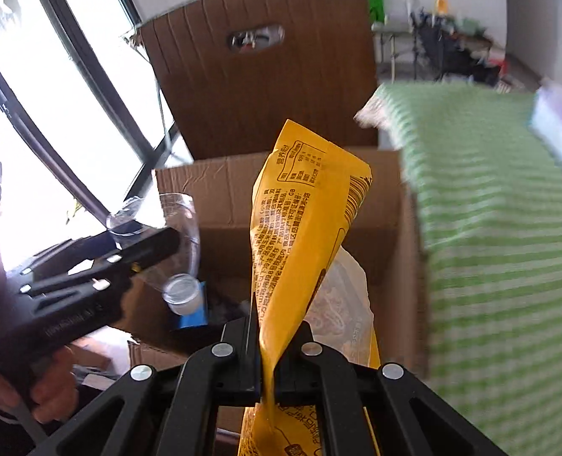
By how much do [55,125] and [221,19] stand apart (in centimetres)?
134.1

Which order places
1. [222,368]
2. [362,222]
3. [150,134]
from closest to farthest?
[222,368]
[362,222]
[150,134]

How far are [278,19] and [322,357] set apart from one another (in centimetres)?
44.9

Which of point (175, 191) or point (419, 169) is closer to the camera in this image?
point (419, 169)

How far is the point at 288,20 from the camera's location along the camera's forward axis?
1.041 ft

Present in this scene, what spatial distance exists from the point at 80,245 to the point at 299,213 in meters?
0.169

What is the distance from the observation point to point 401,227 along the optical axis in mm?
238

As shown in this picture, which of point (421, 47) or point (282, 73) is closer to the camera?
point (282, 73)

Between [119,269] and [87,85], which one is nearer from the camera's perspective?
[119,269]

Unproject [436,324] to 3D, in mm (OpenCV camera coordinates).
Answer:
(91, 55, 124)

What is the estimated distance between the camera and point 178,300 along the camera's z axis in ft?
0.670

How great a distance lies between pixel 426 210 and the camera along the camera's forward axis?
16.6 centimetres

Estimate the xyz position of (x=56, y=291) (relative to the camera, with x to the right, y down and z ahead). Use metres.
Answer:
(-0.104, 0.030, 0.085)

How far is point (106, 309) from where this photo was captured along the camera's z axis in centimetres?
9.6

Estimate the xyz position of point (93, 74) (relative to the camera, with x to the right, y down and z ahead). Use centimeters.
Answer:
(-113.5, -96.4, 107.8)

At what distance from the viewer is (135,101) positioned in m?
1.505

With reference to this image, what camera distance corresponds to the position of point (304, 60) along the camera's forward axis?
35.9cm

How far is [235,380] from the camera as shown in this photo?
6.8cm

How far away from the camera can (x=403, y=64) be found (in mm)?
1613

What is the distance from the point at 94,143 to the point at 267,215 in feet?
5.611

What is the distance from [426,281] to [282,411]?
0.118 m

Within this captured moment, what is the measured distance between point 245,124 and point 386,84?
26.7cm

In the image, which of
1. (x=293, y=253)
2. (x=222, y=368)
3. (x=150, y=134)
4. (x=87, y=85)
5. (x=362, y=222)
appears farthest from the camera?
(x=150, y=134)
